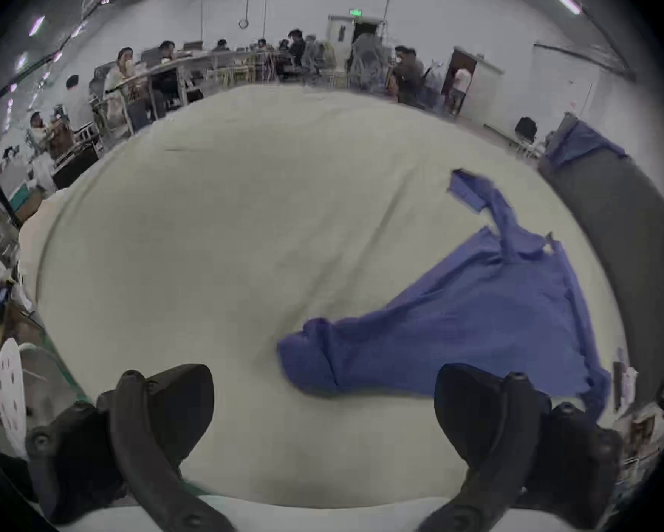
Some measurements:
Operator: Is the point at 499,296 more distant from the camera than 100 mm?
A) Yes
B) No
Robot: A) Yes
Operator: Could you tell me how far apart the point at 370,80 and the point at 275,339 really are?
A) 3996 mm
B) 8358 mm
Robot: A) 3996 mm
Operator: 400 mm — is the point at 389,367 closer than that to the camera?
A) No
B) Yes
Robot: B) Yes
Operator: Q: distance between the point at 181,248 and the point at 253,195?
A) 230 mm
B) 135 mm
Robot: B) 135 mm
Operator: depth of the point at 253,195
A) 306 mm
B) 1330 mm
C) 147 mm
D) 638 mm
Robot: A) 306 mm
